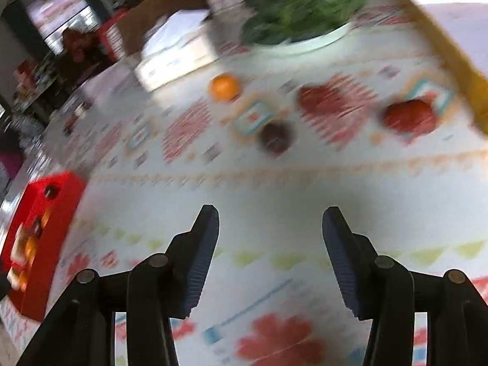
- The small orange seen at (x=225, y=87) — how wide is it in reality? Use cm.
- 3.6 cm
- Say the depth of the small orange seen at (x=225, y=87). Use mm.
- 285 mm
